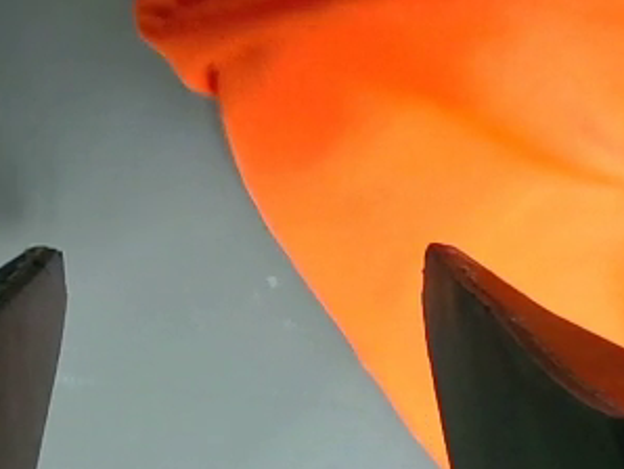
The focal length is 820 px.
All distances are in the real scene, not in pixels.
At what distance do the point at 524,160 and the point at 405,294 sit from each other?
0.048 metres

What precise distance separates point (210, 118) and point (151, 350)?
0.229 ft

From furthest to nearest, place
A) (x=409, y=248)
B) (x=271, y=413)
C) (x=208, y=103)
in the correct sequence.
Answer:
(x=271, y=413) → (x=409, y=248) → (x=208, y=103)

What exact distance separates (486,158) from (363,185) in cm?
3.3

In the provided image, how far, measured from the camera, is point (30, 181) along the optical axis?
0.149m

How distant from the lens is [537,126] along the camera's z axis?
197 millimetres

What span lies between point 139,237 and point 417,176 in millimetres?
66

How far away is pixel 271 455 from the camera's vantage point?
0.897 feet

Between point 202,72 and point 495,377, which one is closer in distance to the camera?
point 495,377

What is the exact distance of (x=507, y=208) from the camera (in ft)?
0.723

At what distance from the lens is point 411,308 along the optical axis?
23.1cm

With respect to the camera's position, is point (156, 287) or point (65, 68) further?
point (156, 287)

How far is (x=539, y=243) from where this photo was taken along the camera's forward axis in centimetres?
24.2

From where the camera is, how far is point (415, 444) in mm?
328

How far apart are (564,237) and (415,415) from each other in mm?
80

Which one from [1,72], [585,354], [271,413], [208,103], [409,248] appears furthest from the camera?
[271,413]

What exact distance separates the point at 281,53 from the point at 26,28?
4.8 cm

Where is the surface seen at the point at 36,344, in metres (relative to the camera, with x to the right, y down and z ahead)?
(-0.044, 0.018, 0.129)

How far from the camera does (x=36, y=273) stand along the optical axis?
128 mm

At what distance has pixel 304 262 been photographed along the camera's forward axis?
0.198 m

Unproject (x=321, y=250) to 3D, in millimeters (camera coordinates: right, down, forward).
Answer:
(2, 3, 197)

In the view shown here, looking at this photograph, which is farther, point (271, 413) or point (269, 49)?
point (271, 413)

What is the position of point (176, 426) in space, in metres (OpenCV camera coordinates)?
(-0.038, 0.053, 0.233)
